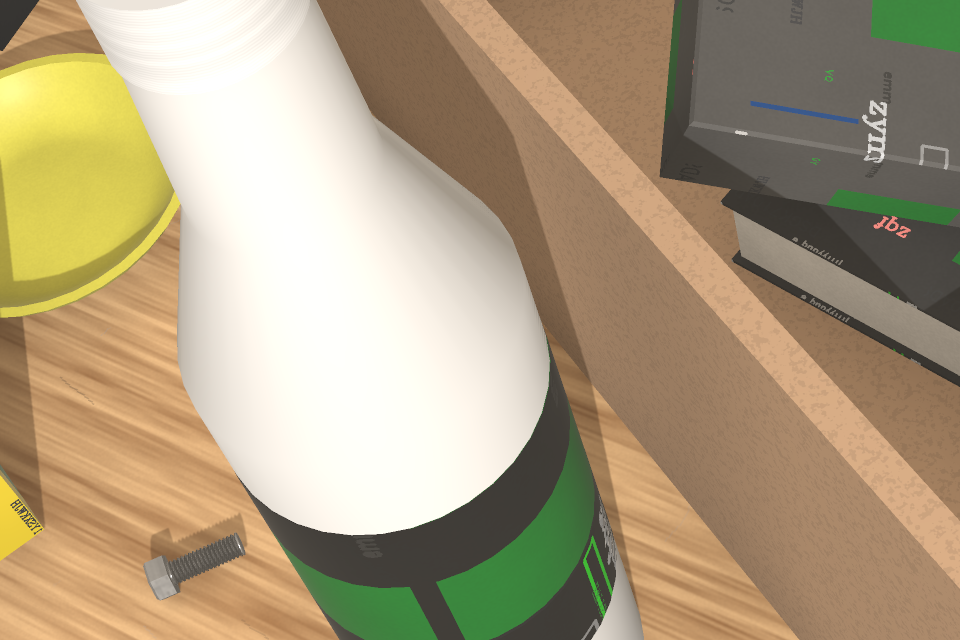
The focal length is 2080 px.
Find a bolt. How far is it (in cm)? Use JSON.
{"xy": [190, 565], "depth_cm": 48.2}
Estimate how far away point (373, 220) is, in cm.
31.0
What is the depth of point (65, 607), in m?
0.49
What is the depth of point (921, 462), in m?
0.46
